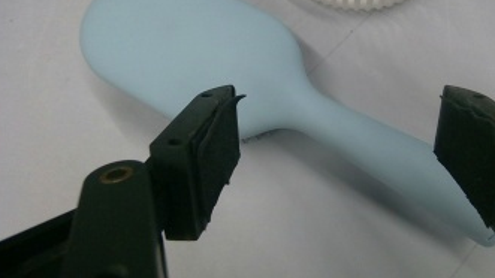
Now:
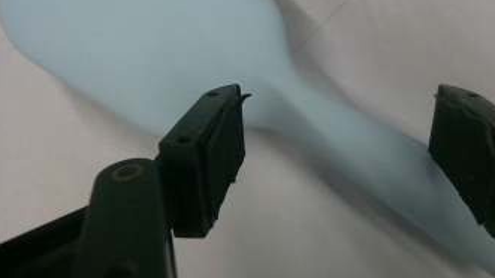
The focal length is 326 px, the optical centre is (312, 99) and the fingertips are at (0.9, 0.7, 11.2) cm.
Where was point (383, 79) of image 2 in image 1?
[377, 97]
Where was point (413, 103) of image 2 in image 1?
[403, 115]
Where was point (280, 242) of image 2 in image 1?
[298, 231]
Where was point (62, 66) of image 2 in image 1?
[123, 80]
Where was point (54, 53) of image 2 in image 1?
[118, 70]
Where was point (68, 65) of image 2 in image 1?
[129, 79]
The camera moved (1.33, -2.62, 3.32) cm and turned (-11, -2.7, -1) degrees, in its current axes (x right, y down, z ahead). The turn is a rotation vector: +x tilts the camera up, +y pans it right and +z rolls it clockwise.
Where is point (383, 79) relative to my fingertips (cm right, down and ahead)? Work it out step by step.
Same point in image 1: (377, 97)
Lens distortion: small
Corrected for the turn = (377, 97) rotated by (11, 2.7, 1) degrees = (395, 35)
Shift in y = 35 - 79 = -44 px
Pixels from centre = 35 - 99 = -64 px
Depth = (focal length · move down - pixels from centre · move ahead) / shift = (326 · (-2.62) - (-64) · 3.32) / (-44) = (-854.12 - (-212.48)) / (-44) = -641.64 / (-44) = 14.6 cm
Right of the camera = (x - centre x) · depth / focal length = (383 - 312) · 14.6 / 326 = 3.2 cm
Down from the camera = (y - centre y) · depth / focal length = (79 - 99) · 14.6 / 326 = -0.9 cm
Offset = (right, down, depth) - fingertips = (3.2, -0.9, 14.6) - (0.9, 0.7, 11.2) = (2.3, -1.6, 3.4) cm
Between the fingers? no
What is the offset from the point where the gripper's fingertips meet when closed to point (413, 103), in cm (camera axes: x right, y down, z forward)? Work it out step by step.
Same point in image 1: (403, 115)
Lens distortion: small
Corrected for the turn = (403, 115) rotated by (11, 2.7, 1) degrees = (421, 54)
Shift in y = 54 - 103 = -49 px
Pixels from centre = 54 - 99 = -45 px
Depth = (focal length · move down - pixels from centre · move ahead) / shift = (326 · (-2.62) - (-45) · 3.32) / (-49) = (-854.12 - (-149.4)) / (-49) = -704.72 / (-49) = 14.4 cm
Right of the camera = (x - centre x) · depth / focal length = (413 - 312) · 14.4 / 326 = 4.5 cm
Down from the camera = (y - centre y) · depth / focal length = (103 - 99) · 14.4 / 326 = 0.2 cm
Offset = (right, down, depth) - fingertips = (4.5, 0.2, 14.4) - (0.9, 0.7, 11.2) = (3.6, -0.5, 3.2) cm
Between the fingers? no
